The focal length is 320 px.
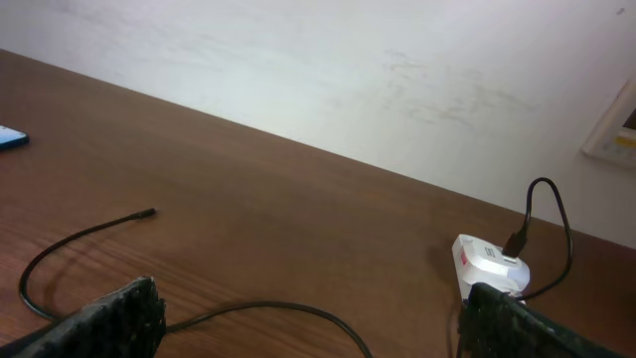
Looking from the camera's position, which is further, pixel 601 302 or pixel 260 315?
pixel 601 302

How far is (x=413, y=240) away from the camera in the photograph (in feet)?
1.46

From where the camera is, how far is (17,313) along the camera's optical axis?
239 millimetres

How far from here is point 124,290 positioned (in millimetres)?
81

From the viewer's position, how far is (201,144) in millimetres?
543

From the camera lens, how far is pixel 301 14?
55.3cm

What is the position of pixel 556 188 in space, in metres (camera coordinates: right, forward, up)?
(0.408, 0.539, -0.018)

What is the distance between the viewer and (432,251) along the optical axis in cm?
43.1

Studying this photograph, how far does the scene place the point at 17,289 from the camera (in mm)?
255

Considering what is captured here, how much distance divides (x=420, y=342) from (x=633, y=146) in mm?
492

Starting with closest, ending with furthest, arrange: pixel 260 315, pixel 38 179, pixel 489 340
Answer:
pixel 489 340
pixel 260 315
pixel 38 179

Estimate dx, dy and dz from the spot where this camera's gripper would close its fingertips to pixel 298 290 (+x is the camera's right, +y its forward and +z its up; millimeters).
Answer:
(-16, 226, -77)

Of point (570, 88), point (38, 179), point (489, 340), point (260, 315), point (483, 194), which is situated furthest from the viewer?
point (483, 194)

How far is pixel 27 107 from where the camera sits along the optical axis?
51.7 cm

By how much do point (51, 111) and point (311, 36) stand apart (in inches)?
17.69

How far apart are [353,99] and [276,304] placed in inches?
16.00

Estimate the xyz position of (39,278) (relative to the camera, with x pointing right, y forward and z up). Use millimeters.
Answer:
(-230, 266, -84)

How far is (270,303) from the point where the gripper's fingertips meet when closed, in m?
0.22

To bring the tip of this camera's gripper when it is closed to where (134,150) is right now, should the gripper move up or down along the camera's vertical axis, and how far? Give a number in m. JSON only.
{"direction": "up", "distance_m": 0.076}

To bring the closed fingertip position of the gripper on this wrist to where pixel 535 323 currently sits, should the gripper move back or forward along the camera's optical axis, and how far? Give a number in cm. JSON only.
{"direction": "back", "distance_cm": 2.8}

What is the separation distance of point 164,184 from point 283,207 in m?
0.16

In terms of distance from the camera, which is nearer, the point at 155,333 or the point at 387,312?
the point at 155,333

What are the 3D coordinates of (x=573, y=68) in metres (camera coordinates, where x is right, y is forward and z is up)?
(0.401, 0.495, 0.170)

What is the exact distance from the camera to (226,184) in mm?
457

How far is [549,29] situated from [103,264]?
655mm

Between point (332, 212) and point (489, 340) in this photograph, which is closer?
point (489, 340)
